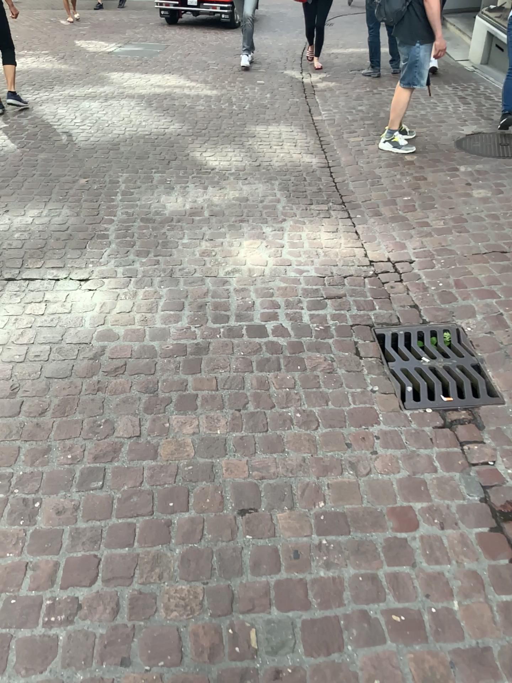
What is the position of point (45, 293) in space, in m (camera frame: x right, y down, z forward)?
(-0.97, -0.19, 2.63)

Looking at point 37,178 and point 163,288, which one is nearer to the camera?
point 163,288

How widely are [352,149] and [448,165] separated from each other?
2.52 feet

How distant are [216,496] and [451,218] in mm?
2349

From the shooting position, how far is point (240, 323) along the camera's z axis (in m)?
2.48

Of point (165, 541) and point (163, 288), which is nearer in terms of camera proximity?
point (165, 541)

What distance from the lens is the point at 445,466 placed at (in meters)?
1.84

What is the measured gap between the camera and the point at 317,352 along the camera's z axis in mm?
2338

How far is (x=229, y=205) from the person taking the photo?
139 inches

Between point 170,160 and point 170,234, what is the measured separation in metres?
1.28

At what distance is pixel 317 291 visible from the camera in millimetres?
2721

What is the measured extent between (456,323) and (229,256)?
46.5 inches

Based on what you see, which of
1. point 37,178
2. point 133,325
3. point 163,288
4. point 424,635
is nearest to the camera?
point 424,635

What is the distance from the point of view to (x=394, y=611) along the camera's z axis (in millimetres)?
1443

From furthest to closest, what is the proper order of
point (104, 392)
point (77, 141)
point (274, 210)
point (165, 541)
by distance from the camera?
point (77, 141) > point (274, 210) > point (104, 392) > point (165, 541)

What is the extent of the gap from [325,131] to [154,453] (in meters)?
3.82

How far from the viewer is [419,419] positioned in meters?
2.04

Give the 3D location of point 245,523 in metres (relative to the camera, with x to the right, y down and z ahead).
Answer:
(-0.03, 0.55, 1.65)

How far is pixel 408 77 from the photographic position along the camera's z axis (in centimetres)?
392

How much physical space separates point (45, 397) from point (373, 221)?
7.05 ft

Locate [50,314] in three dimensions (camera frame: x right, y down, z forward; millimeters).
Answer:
(-898, -85, 2490)

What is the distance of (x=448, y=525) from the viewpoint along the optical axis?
1.65 m

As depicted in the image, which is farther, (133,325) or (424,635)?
(133,325)
